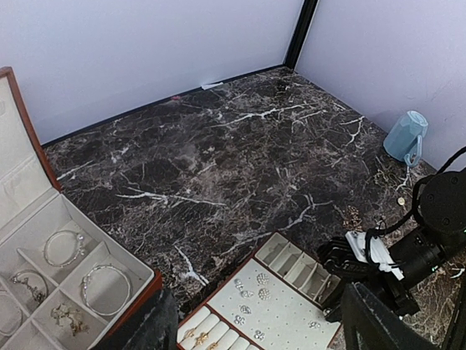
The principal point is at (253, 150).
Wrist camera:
Prompt: Estimate the offset from the camera to the jewelry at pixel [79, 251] in inches, expressed along x right, y down, z forward.
Response: (-9.0, 5.2, 12.3)

